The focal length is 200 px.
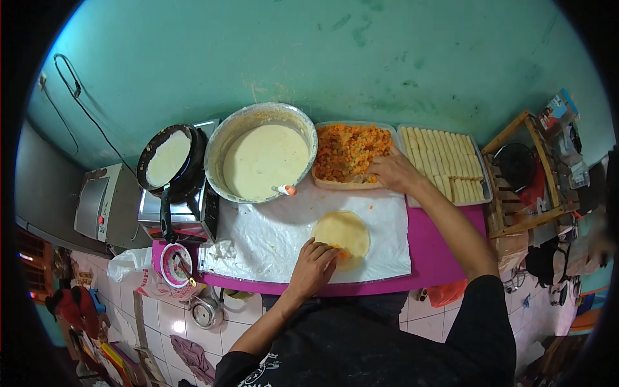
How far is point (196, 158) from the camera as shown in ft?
1.48

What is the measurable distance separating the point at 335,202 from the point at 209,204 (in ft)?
1.17

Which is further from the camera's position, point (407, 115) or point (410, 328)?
point (410, 328)

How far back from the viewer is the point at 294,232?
536 millimetres

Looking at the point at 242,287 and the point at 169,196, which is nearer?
the point at 169,196

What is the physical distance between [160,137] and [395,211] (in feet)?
2.52

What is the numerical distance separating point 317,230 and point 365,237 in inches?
5.26

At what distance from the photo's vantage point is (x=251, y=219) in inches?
21.55

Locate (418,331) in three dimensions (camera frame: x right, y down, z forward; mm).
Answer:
(683, 925, 987)

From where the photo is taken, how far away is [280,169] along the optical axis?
55.4 centimetres

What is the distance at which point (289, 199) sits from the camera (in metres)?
0.57

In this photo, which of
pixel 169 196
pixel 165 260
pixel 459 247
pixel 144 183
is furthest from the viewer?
pixel 165 260

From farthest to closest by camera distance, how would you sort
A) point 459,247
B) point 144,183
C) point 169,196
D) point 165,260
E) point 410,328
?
point 410,328 > point 165,260 > point 144,183 > point 169,196 > point 459,247

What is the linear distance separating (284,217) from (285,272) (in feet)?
0.50

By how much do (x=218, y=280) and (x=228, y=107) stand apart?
53.2 cm

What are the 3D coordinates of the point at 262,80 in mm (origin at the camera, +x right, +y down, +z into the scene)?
(-152, -313, 457)

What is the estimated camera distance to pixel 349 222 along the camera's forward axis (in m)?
0.55

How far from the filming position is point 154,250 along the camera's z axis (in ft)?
1.66

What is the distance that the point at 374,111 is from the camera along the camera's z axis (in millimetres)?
566

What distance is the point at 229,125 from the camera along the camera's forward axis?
0.54 m

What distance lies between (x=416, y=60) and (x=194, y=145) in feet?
2.02

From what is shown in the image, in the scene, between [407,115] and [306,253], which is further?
[407,115]

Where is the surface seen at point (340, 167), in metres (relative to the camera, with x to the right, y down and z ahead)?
(0.064, -0.084, 0.575)
